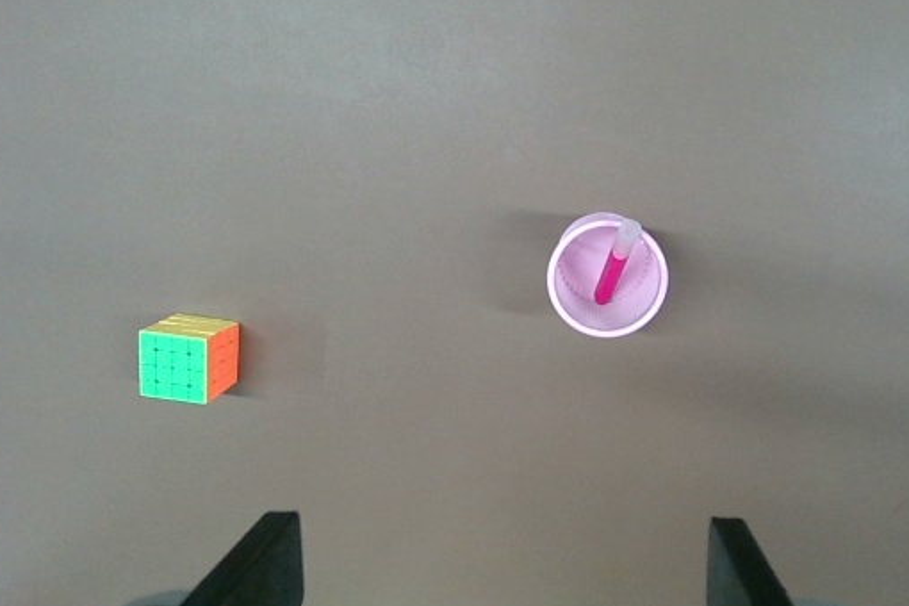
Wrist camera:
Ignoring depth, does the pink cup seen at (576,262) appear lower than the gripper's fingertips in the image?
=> No
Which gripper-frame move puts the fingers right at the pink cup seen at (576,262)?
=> Right: 3.3 cm, up: 5.4 cm and forward: 44.1 cm
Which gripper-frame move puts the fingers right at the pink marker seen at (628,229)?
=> Right: 7.0 cm, up: 8.3 cm and forward: 37.0 cm
